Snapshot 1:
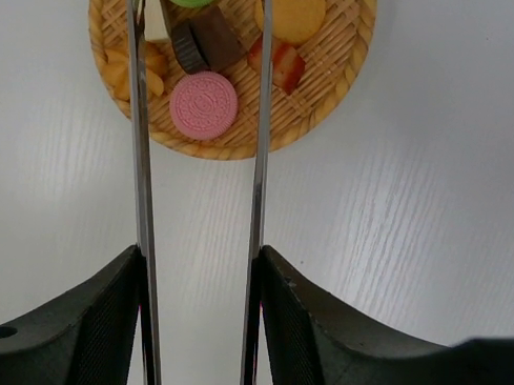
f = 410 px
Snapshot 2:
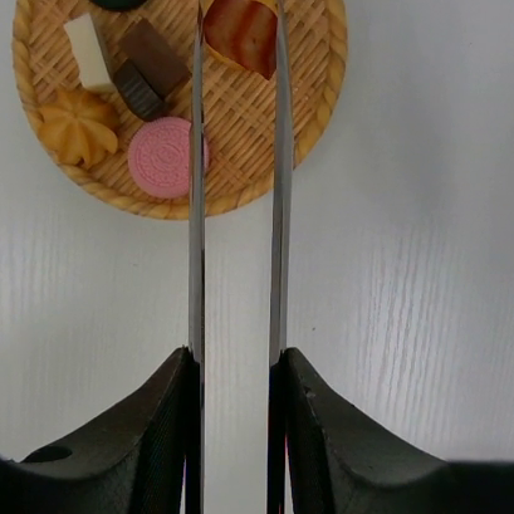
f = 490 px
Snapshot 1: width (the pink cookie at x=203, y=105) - 1.7 inches.
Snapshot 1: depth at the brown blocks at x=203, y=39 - 9.8 inches.
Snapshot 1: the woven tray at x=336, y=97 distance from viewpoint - 9.6 inches.
